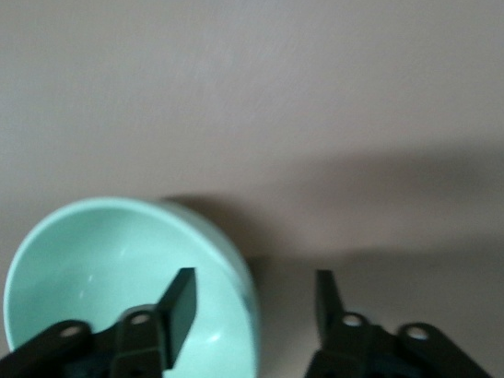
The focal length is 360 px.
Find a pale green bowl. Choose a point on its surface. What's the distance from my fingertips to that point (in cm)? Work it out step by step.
Where the fingertips would meet: pixel (258, 288), depth: about 16.4 cm
Pale green bowl: pixel (101, 257), depth: about 20.9 cm
Ahead = object depth - fingertip depth = 20.9 - 16.4 = 4.5 cm
Right of the fingertips: about -9.5 cm
Down from the fingertips: about -0.1 cm
Total distance = sqrt(ahead^2 + right^2 + down^2) = sqrt(4.5^2 + (-9.5)^2 + (-0.1)^2) = 10.5 cm
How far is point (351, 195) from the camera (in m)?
0.201
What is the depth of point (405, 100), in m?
0.190
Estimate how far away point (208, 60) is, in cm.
20.7
